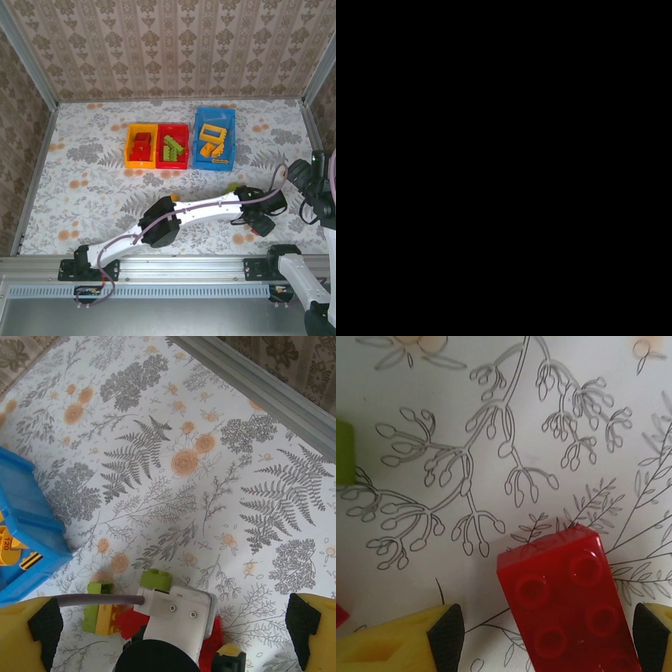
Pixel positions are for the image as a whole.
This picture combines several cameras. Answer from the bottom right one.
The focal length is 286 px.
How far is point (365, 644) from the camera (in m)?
0.068
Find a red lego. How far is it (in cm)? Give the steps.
Location: (569, 614)
Opposite edges: (521, 636), (620, 602)
Apparent size = sqrt((620 - 521)^2 + (636 - 602)^2) = 105 px
Actual size: about 3.1 cm
Depth = focal length * actual size / apparent size = 286 * 3.1 / 105 = 8.4 cm
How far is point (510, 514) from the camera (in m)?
0.098
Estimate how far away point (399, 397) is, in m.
0.089
